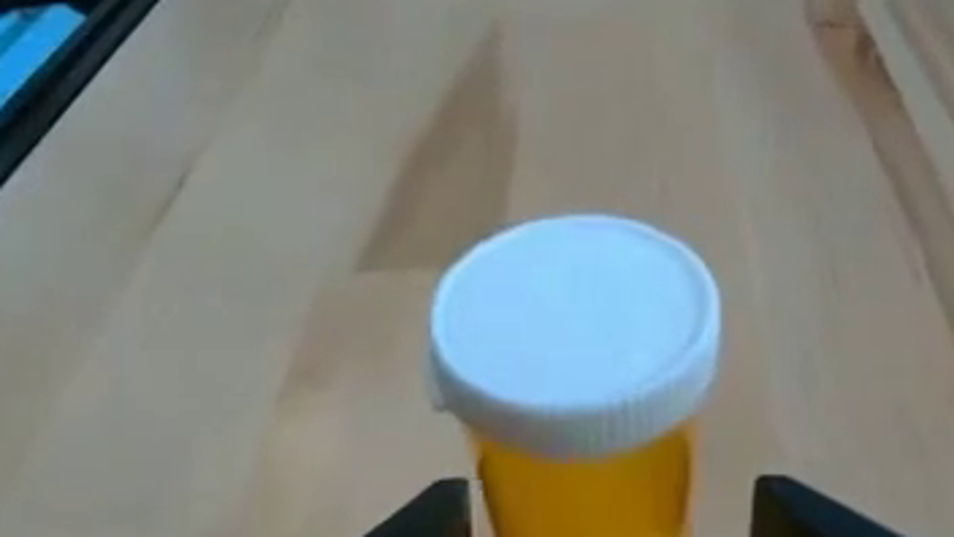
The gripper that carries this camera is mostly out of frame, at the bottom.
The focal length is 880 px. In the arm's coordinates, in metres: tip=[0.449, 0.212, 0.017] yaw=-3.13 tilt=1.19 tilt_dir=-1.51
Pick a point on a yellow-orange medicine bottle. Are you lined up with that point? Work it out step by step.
Yellow-orange medicine bottle: at (575, 305)
Spot straight below the gripper: (629, 511)
Gap right in the picture ~ -0.003 m
Gap up in the picture ~ -0.008 m (measured in the arm's xy plane; from this camera angle, the point appears above the landing spot)
Picture right, in the arm's axes = (cos(yaw), sin(yaw)) = (cos(-3.13), sin(-3.13)) = (-1.000, -0.012)
Picture up, in the arm's axes = (-sin(yaw), cos(yaw)) = (0.012, -1.000)
Move = gap right * picture right + gap up * picture up = -0.003 * (-1.000, -0.012) + (-0.008) * (0.012, -1.000) = (0.003, 0.008) m
Target = tip + move = (0.449, 0.212) + (0.003, 0.008) = (0.452, 0.220) m
Length of the move = sqrt(0.003**2 + 0.008**2) = 0.009 m
Lined up (within 0.02 m)? 0.009 < 0.02, so yes
